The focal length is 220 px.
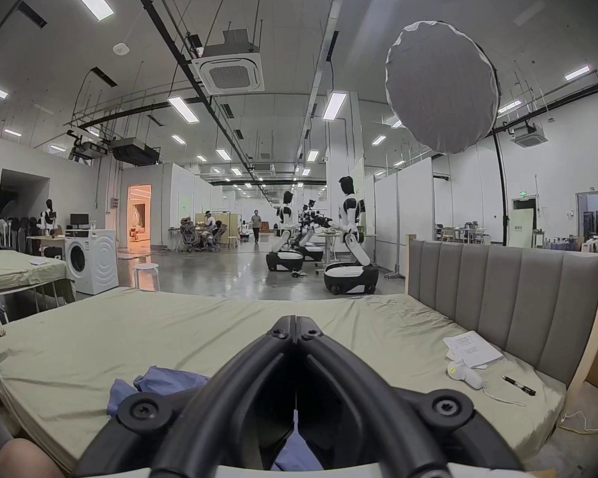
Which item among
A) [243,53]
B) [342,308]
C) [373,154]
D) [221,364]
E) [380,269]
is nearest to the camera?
[221,364]

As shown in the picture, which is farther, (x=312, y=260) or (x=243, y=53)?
(x=312, y=260)

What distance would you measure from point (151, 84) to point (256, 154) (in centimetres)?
563.1

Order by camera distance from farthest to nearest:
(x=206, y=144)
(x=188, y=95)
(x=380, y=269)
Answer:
(x=206, y=144) → (x=188, y=95) → (x=380, y=269)

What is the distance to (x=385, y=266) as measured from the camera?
4048 millimetres

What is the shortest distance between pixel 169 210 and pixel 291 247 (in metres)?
4.74

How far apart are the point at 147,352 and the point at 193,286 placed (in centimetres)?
287.9

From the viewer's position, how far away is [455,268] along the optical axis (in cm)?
80.3

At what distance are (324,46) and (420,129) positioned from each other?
3.42 meters

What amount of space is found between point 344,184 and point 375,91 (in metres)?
5.42

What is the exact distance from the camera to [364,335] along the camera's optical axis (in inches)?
31.09

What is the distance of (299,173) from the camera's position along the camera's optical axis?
886.6 cm

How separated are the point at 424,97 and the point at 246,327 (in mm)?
1591

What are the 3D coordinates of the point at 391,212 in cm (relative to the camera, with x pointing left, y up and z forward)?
(-169.5, 47.1, 377.1)

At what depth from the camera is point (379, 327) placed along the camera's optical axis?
848 millimetres

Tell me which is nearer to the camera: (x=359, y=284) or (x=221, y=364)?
(x=221, y=364)

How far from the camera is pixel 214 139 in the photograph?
8.19m

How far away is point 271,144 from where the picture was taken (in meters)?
9.14

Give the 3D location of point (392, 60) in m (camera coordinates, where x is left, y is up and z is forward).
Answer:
(-0.622, 1.145, 1.028)

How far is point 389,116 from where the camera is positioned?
7.12 m

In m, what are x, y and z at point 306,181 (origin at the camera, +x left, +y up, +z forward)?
(-0.324, 2.374, 8.804)

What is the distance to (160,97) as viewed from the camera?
5154 mm

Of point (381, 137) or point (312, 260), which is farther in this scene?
point (381, 137)
